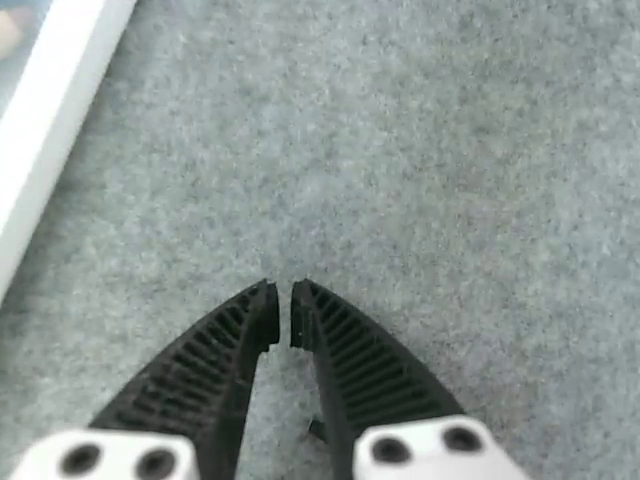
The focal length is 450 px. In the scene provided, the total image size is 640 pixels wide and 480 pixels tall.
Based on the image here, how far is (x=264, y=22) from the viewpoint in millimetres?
140

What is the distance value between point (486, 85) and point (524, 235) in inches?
1.96

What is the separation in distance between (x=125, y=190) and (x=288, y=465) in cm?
9.3

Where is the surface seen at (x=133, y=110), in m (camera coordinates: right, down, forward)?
(-0.054, -0.037, 0.135)

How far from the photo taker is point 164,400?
8.6cm

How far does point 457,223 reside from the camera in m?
0.143

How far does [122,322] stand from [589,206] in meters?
0.149

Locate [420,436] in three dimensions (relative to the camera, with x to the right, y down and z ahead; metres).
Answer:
(0.017, 0.033, 0.073)

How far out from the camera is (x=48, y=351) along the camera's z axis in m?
0.128

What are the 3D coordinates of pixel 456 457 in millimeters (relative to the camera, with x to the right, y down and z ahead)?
(22, 34, 70)

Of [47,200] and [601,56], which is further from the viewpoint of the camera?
[601,56]

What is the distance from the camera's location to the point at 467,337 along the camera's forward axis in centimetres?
14.1

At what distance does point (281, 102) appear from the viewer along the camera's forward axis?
140mm

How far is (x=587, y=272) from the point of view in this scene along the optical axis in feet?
0.481

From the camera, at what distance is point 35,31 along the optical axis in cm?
13.3

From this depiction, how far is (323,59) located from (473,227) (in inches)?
2.78

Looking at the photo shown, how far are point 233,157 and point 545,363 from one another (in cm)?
11.6

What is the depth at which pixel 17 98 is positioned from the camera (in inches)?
4.69

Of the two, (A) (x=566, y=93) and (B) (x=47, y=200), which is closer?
(B) (x=47, y=200)

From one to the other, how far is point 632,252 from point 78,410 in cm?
17.7
